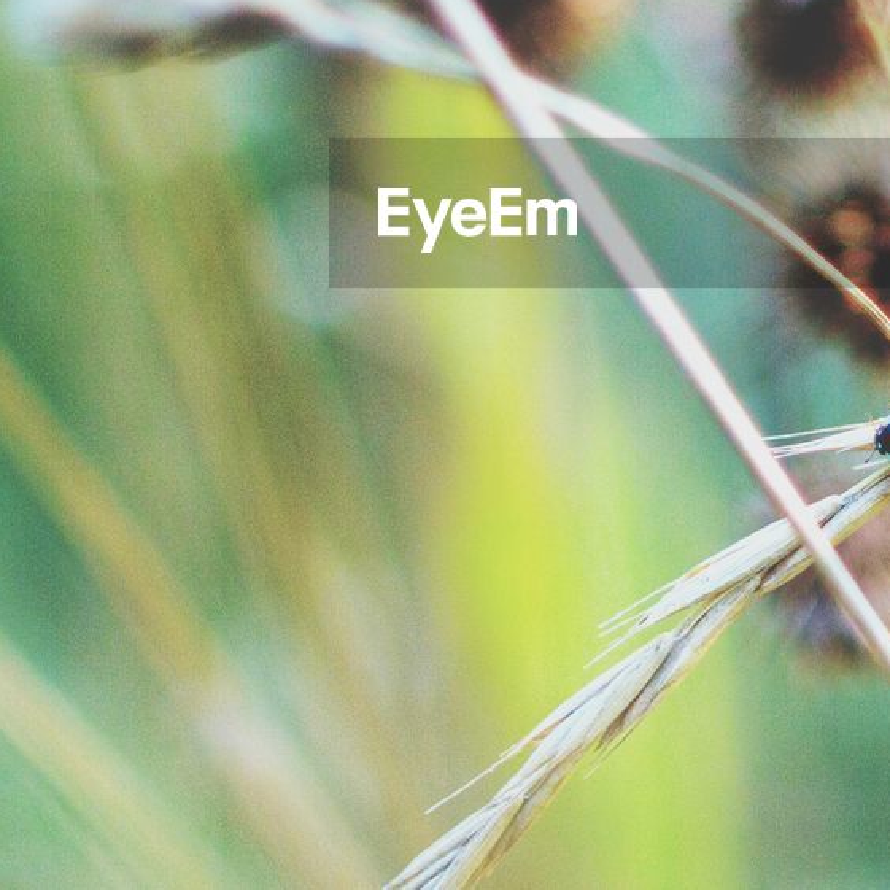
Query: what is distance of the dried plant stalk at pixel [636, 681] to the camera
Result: The dried plant stalk at pixel [636, 681] sits 9.1 centimeters from the camera.
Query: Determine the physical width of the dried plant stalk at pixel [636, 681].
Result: The width across the dried plant stalk at pixel [636, 681] works out to 0.5 centimeters.
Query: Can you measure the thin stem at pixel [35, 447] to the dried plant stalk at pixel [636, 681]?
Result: The distance of the thin stem at pixel [35, 447] from the dried plant stalk at pixel [636, 681] is about 6.4 centimeters.
